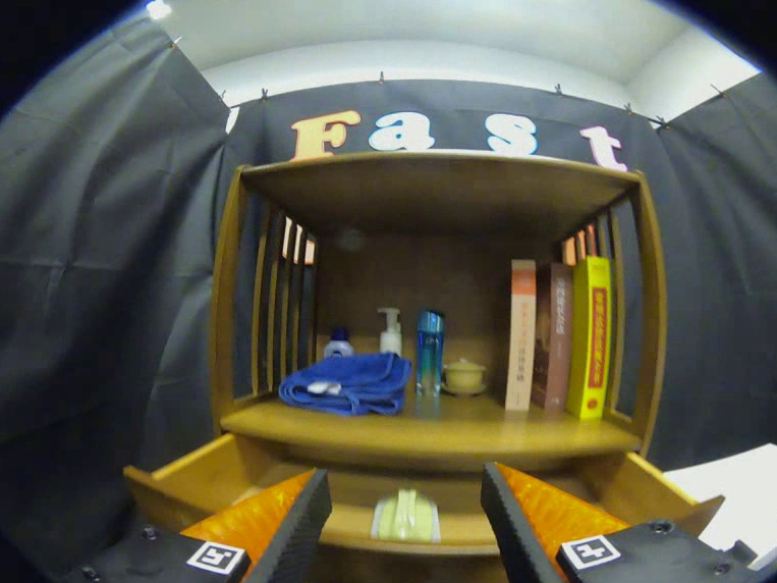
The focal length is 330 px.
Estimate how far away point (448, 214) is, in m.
0.571
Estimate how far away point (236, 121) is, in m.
1.259
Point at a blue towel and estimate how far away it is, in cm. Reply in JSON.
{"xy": [353, 384], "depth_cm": 49.3}
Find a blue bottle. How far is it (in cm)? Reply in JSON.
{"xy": [430, 318], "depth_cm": 64.5}
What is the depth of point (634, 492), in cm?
28.1
